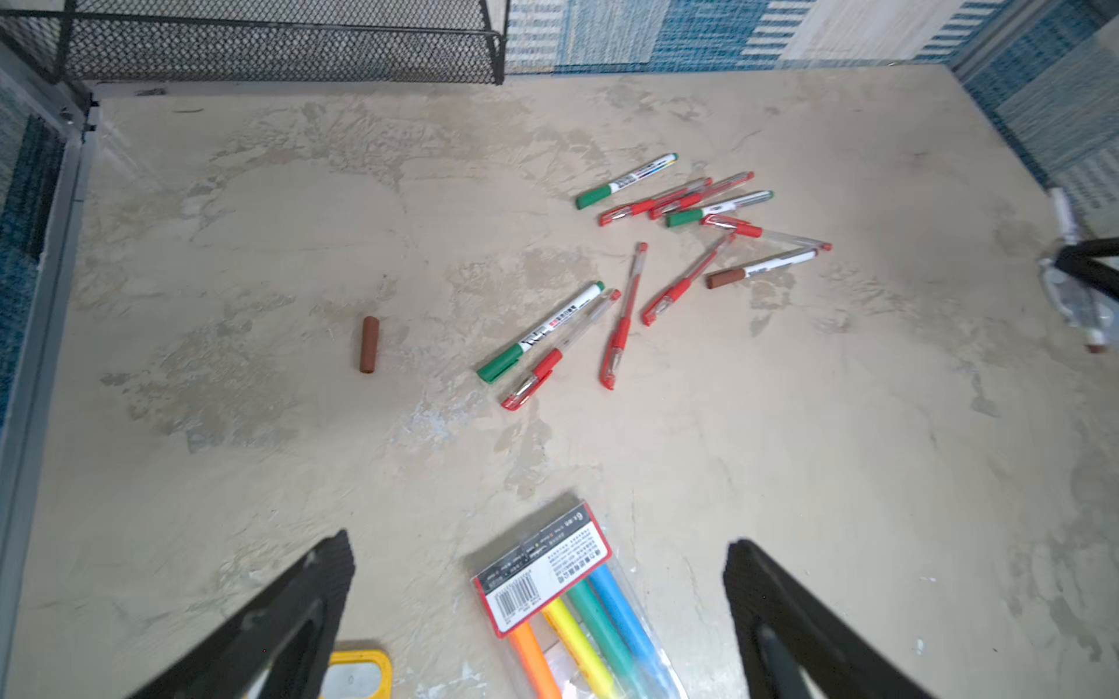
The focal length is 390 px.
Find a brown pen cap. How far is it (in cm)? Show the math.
Pixel: (369, 344)
Edge pixels: (367, 373), (371, 315)
Apparent span = √((371 − 367)² + (373 − 315)²) = 58 px
Physical span ≈ 4.4 cm
Distance from the camera = focal length × physical span / apparent span = 390 × 4.4 / 58 = 29.6 cm
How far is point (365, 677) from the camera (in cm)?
23.9
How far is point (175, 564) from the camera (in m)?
0.253
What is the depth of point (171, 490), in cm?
26.7
